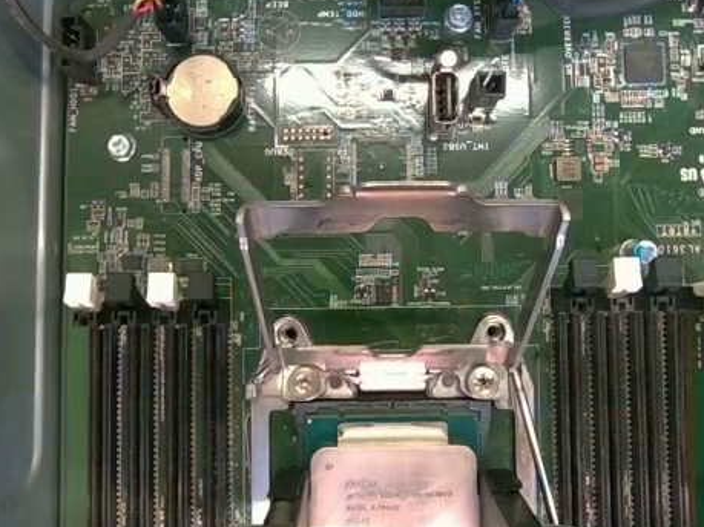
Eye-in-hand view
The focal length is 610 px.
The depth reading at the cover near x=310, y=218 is 11.2 centimetres.
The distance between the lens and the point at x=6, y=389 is 14.7 centimetres.
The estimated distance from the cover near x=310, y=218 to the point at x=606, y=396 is 9.9 centimetres.
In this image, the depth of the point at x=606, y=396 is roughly 16.0 centimetres.
